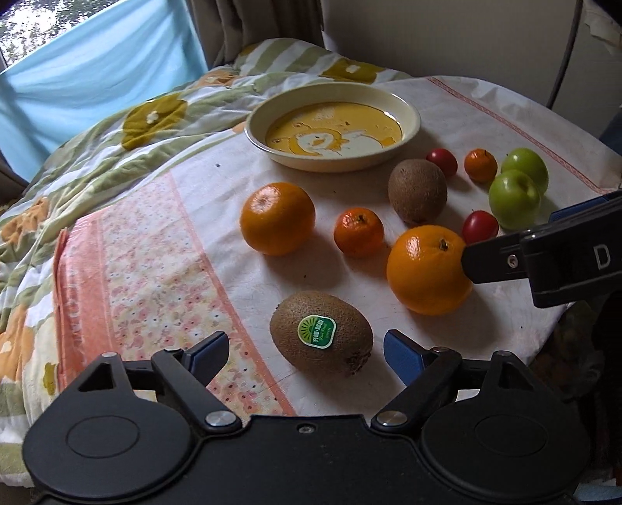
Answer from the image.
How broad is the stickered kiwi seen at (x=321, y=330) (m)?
0.062 meters
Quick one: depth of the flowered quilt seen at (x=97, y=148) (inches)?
30.1 inches
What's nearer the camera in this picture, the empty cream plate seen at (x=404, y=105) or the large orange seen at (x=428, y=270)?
The large orange
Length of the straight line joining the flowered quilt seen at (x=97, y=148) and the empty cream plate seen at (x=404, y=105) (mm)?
1004 millimeters
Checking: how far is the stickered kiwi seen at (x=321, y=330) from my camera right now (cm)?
15.6 centimeters
